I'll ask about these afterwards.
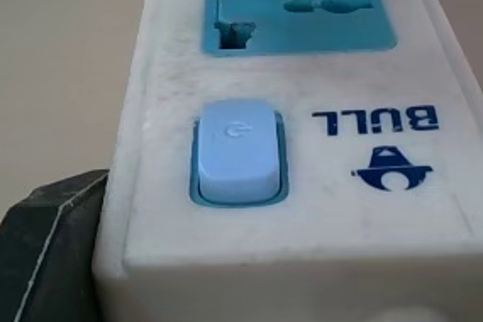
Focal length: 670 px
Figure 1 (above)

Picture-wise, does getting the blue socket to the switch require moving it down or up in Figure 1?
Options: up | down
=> down
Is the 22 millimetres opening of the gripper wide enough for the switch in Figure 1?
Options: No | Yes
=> Yes
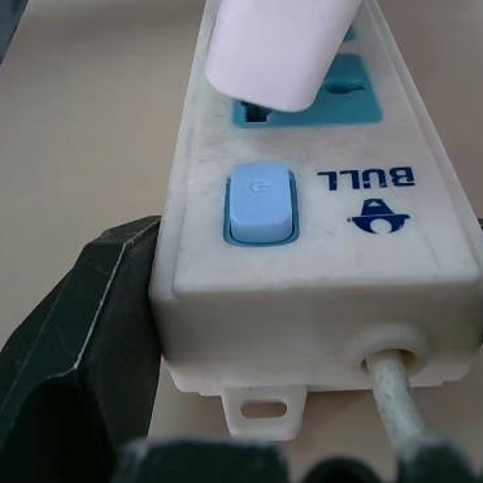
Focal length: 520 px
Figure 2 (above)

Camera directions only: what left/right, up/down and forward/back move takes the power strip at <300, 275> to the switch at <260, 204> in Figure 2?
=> Left: 6 millimetres, up: 11 millimetres, forward: 8 millimetres
